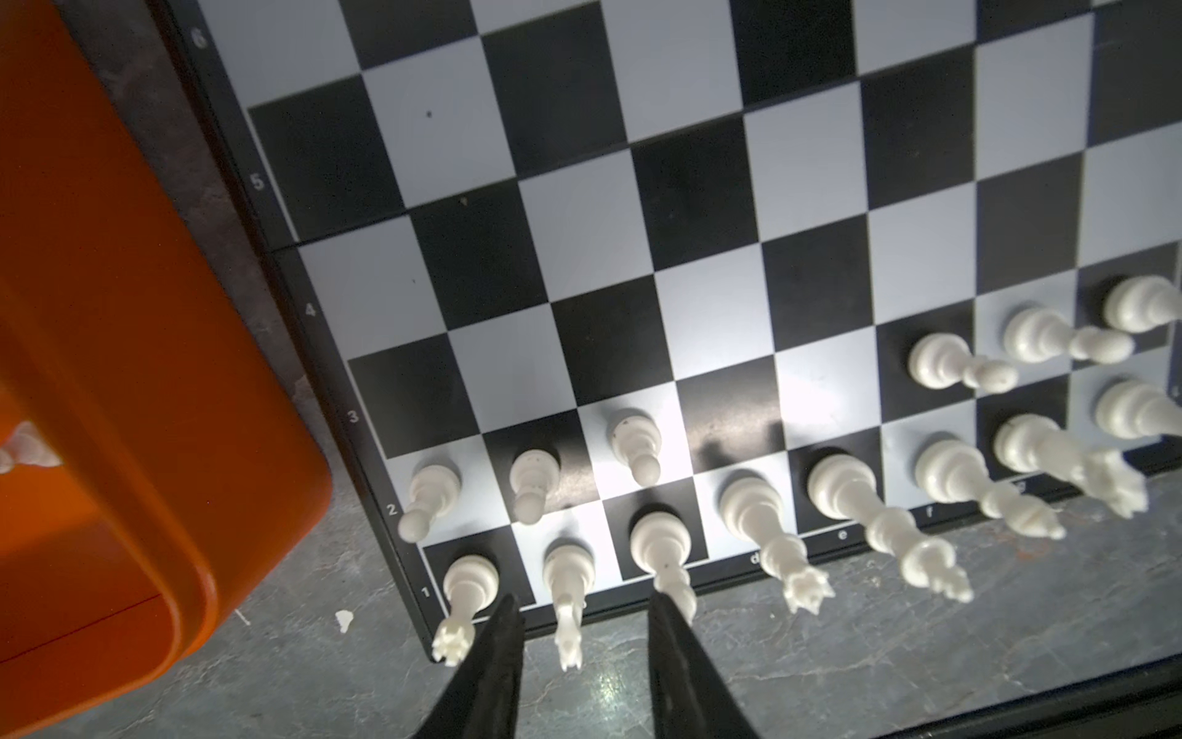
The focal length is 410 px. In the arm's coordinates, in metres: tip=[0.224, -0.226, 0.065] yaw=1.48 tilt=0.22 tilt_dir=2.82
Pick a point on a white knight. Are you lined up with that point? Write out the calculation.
White knight: pixel (570, 601)
Spot straight below the gripper: (576, 502)
Offset right in the picture ~ -0.003 m
Offset up in the picture ~ -0.016 m
Picture right, in the arm's axes = (cos(yaw), sin(yaw)) = (cos(1.48), sin(1.48)) = (0.091, 0.996)
Picture up, in the arm's axes = (-sin(yaw), cos(yaw)) = (-0.996, 0.091)
Move = offset right * picture right + offset up * picture up = -0.003 * (0.091, 0.996) + (-0.016) * (-0.996, 0.091) = (0.016, -0.004) m
New position = tip + move = (0.224, -0.226) + (0.016, -0.004) = (0.240, -0.230) m
Distance to move = sqrt(0.016**2 + (-0.004)**2) = 0.016 m
Lined up (within 0.02 m)? 0.016 < 0.02, so yes
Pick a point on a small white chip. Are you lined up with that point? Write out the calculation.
Small white chip: pixel (343, 619)
Spot straight below the gripper: (576, 502)
Offset right in the picture ~ -0.093 m
Offset up in the picture ~ -0.058 m
Picture right, in the arm's axes = (cos(yaw), sin(yaw)) = (cos(1.48), sin(1.48)) = (0.091, 0.996)
Picture up, in the arm's axes = (-sin(yaw), cos(yaw)) = (-0.996, 0.091)
Move = offset right * picture right + offset up * picture up = -0.093 * (0.091, 0.996) + (-0.058) * (-0.996, 0.091) = (0.049, -0.098) m
New position = tip + move = (0.224, -0.226) + (0.049, -0.098) = (0.273, -0.324) m
Distance to move = sqrt(0.049**2 + (-0.098)**2) = 0.110 m
Lined up (within 0.02 m)? 0.110 >= 0.02, so no
